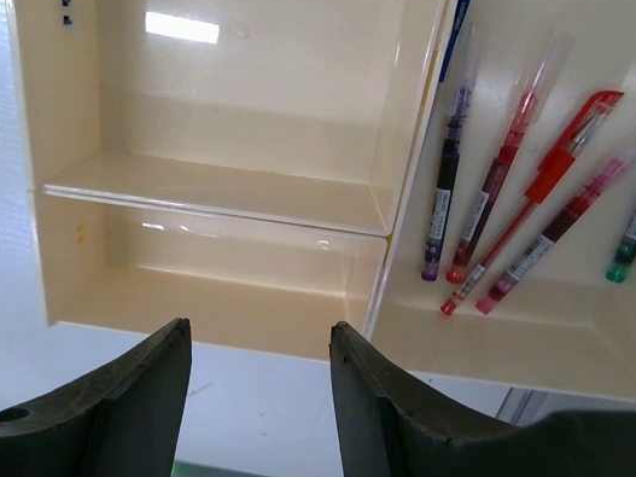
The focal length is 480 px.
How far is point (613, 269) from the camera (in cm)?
28.3
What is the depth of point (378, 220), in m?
0.223
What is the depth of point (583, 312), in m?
0.301
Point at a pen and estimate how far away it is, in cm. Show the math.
Location: (554, 164)
Edges: (444, 313), (610, 90)
Apparent size = sqrt((610 - 444)^2 + (313 - 90)^2) = 278 px
Actual size ≈ 14.8 cm
Distance from the camera = focal length * actual size / apparent size = 480 * 14.8 / 278 = 25.6 cm
